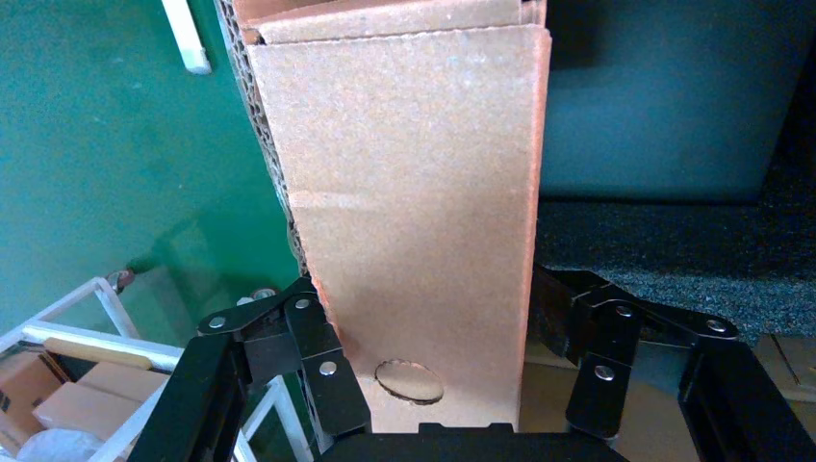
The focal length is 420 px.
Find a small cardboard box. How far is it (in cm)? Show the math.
Pixel: (128, 382)
Opposite edges: (119, 395), (125, 365)
Apparent span = √((125 - 119)² + (395 - 365)²) = 31 px
Actual span ≈ 7.4 cm
Distance = focal length · actual span / apparent span = 420 · 7.4 / 31 = 100.3 cm
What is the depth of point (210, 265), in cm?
119.1
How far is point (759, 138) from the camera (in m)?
0.316
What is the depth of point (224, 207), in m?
1.019
